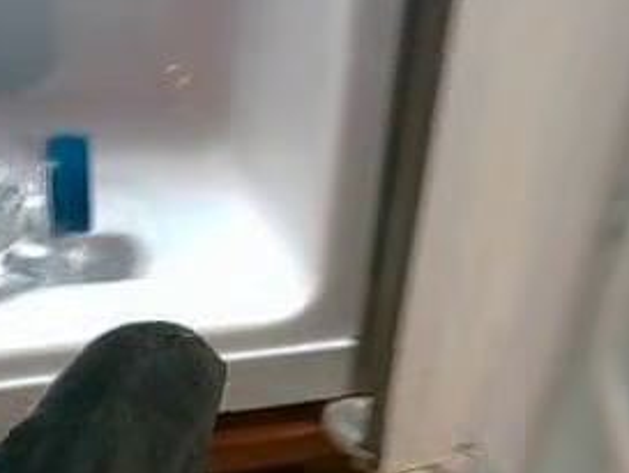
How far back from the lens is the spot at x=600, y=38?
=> approx. 14.2 centimetres
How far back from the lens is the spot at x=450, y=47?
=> approx. 19.0 centimetres
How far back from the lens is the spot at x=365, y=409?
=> approx. 29.0 centimetres
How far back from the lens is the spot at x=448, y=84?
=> approx. 19.2 centimetres
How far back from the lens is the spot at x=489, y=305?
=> approx. 18.0 centimetres
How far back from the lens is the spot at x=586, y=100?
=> approx. 14.6 centimetres
